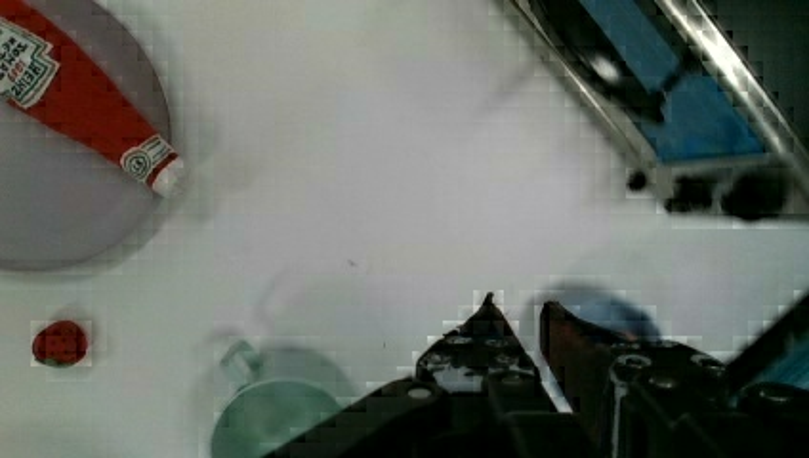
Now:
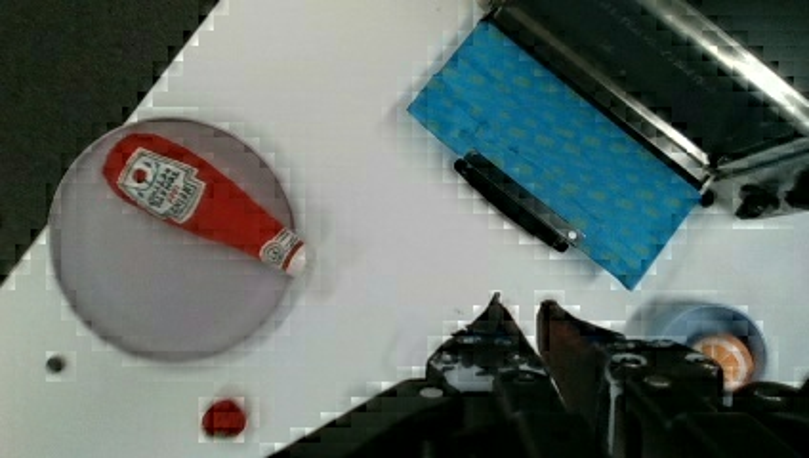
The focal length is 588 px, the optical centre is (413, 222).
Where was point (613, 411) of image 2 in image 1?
on the gripper
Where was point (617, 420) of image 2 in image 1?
on the gripper
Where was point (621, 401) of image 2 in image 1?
on the gripper
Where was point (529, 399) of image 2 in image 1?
on the gripper
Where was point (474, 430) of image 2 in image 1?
on the gripper
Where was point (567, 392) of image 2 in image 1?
on the gripper
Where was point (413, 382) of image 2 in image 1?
on the gripper
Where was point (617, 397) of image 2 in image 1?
on the gripper
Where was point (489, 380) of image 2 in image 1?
on the gripper
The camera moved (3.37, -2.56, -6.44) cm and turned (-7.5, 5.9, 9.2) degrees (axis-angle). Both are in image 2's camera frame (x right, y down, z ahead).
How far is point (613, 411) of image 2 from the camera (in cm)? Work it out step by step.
Same point in image 1: it moves with the camera, so can't triangulate
Depth ≈ 11.5 cm
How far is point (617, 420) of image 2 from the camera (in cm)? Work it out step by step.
Same point in image 1: it moves with the camera, so can't triangulate
Depth ≈ 11.4 cm
